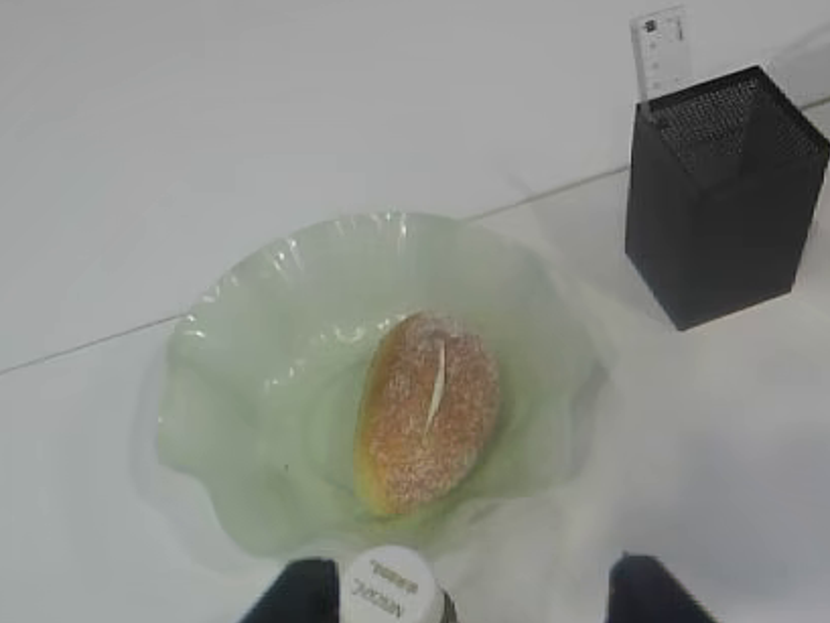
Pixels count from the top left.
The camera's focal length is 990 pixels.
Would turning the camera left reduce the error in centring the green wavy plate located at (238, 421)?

yes

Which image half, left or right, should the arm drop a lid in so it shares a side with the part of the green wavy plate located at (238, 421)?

left

